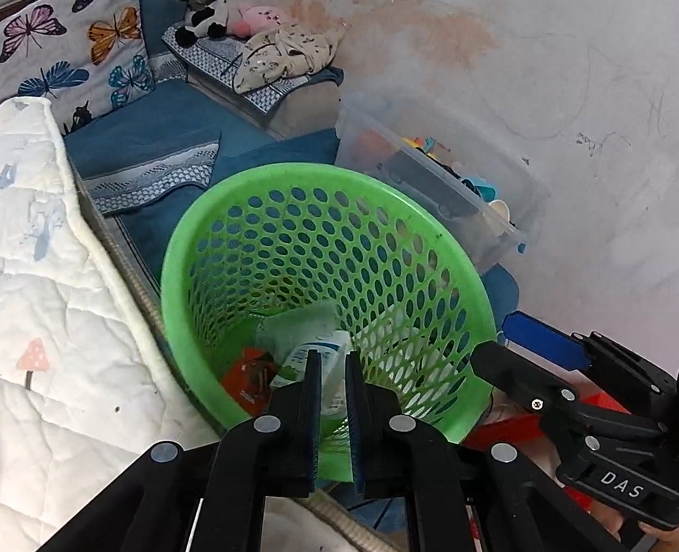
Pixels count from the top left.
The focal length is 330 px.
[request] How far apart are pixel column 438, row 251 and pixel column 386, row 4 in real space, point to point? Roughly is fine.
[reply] Approx. 763mm.
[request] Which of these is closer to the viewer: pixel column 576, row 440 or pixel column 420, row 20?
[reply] Pixel column 576, row 440.
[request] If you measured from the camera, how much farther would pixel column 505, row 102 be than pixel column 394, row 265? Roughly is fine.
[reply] Approx. 267mm.
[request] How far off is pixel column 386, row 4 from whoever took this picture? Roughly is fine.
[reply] Approx. 648mm.
